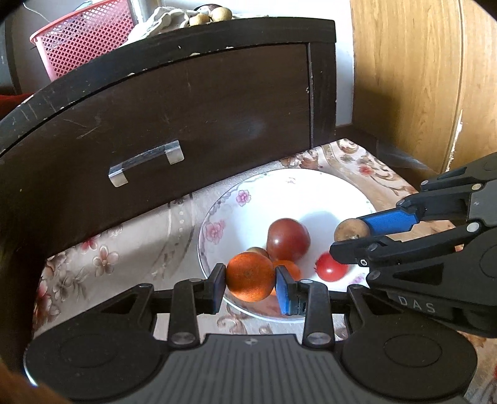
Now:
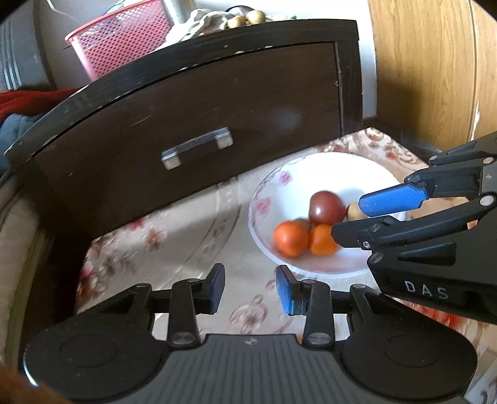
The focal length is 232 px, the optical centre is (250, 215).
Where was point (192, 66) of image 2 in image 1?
[142, 70]
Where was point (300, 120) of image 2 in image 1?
[264, 131]
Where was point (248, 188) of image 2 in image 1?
[202, 207]
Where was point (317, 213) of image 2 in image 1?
[276, 244]
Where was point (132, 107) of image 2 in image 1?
[78, 117]
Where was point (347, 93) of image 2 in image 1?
[318, 101]
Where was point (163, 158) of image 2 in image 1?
[110, 175]
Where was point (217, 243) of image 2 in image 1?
[167, 270]
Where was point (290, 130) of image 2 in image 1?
[252, 142]
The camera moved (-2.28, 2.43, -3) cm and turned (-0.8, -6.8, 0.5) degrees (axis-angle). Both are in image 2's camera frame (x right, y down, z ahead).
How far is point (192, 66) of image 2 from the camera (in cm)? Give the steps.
Match in image 1: (142, 70)
Lens distortion: too large to triangulate
Depth by eye: about 22.4 cm
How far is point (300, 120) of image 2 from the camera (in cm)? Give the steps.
Match in image 1: (264, 131)
Lens distortion: too large to triangulate
Depth by eye: about 31.6 cm
